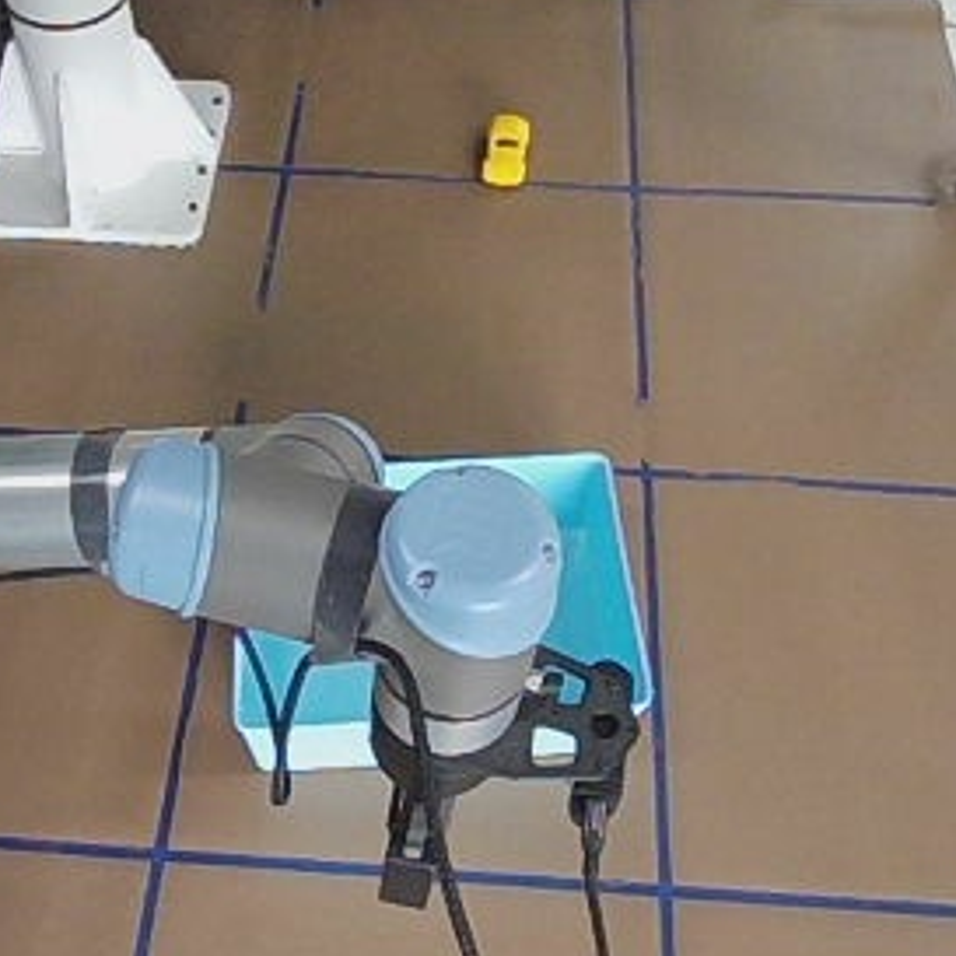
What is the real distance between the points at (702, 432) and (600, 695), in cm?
65.5
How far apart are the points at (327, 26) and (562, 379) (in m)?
0.634
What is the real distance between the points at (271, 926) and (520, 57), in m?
1.093
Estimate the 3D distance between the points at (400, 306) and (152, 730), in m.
0.526
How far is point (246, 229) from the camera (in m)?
1.426
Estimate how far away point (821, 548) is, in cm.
118.9
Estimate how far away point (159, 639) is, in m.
1.132
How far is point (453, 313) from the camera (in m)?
1.356
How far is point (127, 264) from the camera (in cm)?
139.6
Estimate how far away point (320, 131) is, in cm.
152.1
